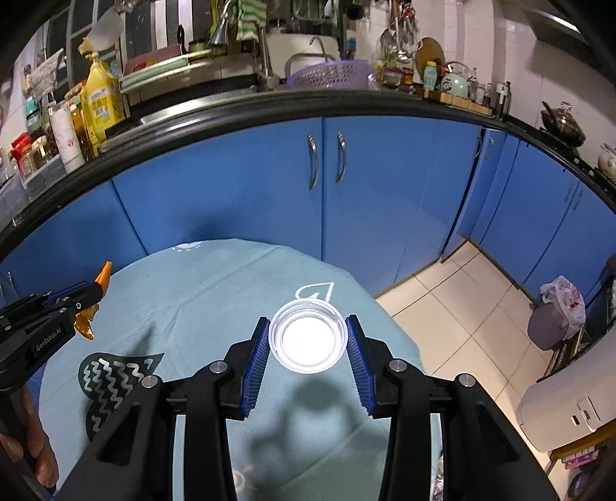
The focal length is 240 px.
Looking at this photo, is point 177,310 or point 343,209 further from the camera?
point 343,209

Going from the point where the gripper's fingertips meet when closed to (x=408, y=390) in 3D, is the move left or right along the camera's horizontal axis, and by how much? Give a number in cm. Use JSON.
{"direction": "right", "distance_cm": 3.0}

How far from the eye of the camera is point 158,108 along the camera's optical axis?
1.776 ft

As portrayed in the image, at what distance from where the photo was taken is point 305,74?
1.476 ft

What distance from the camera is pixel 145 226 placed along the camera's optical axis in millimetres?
326

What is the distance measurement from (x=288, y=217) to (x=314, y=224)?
7.6 cm

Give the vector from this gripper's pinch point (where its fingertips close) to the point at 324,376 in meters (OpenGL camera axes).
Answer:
(0.015, -0.074, -0.081)

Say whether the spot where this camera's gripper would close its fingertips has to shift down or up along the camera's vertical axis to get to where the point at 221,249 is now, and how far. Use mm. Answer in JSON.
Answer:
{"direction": "up", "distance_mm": 55}

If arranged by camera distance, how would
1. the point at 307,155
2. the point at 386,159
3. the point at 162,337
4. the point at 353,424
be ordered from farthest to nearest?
the point at 386,159
the point at 307,155
the point at 162,337
the point at 353,424

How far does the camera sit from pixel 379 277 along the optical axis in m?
0.865

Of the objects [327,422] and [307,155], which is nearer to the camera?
[327,422]

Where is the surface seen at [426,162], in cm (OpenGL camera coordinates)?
(34.1, 28.5, -57.4)

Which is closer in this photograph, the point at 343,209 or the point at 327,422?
the point at 327,422

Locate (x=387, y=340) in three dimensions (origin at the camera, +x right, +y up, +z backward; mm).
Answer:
(86, -84, -235)

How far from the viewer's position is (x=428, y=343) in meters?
0.813

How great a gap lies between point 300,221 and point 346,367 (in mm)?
344

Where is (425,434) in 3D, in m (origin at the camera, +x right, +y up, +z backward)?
(0.030, -0.044, -0.043)

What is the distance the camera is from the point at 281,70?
1.978 feet

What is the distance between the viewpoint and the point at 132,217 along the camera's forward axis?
304 millimetres

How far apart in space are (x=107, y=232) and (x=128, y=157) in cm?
13.4

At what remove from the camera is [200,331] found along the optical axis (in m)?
0.246

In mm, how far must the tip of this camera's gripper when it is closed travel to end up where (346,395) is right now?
115

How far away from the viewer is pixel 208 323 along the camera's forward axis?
255mm

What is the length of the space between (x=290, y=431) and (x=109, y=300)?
328mm

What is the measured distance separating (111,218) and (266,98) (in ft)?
1.056

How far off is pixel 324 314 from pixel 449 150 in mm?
752

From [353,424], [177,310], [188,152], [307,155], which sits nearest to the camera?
[353,424]
